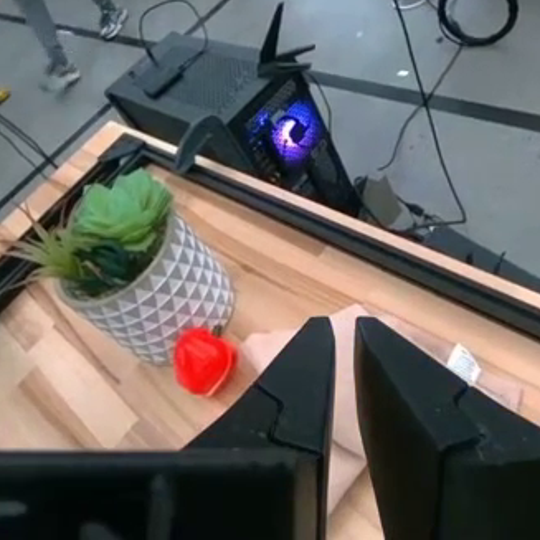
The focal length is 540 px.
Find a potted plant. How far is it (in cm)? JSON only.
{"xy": [139, 274], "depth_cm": 46.9}
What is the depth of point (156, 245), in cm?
47.5
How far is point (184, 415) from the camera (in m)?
0.514
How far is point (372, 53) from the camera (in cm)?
229.3
